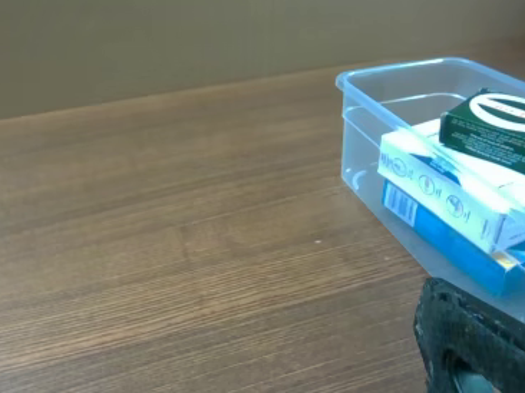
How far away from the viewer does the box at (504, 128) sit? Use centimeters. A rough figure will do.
30 centimetres

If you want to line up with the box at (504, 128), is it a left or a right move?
right

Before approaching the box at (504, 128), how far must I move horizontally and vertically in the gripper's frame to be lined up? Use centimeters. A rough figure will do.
20 centimetres to the right, 5 centimetres down

